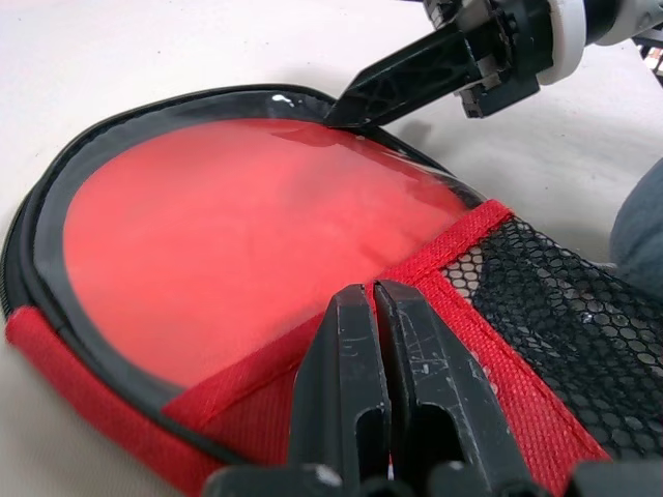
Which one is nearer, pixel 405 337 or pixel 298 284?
pixel 405 337

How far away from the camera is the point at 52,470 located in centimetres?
9.4

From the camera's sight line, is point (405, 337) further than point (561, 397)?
No

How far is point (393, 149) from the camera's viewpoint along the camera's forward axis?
181 mm

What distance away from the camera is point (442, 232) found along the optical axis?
14.6 cm

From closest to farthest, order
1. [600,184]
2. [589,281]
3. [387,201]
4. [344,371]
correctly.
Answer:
[344,371] → [589,281] → [387,201] → [600,184]

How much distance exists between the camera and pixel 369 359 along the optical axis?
67mm

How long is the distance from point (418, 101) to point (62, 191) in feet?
0.471

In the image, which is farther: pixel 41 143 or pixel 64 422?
pixel 41 143

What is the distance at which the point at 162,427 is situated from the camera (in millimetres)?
93

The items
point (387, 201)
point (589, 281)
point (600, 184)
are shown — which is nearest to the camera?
point (589, 281)

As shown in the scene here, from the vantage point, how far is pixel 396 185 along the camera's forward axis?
0.171 metres

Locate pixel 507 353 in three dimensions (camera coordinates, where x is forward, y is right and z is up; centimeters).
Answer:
(11.1, 4.8, -2.8)

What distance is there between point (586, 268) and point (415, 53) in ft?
0.339

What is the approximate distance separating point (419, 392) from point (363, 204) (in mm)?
106

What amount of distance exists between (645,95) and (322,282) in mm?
346

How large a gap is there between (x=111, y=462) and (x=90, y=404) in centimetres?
1.4

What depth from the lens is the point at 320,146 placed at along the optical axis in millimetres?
183

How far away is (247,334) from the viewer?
114 millimetres

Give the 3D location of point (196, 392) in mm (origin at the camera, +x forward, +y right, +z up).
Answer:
(99, -33, -35)

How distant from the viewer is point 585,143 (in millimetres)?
260

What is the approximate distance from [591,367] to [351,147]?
0.125m

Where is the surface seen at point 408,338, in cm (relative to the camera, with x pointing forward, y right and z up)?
(7.0, 1.3, -1.5)
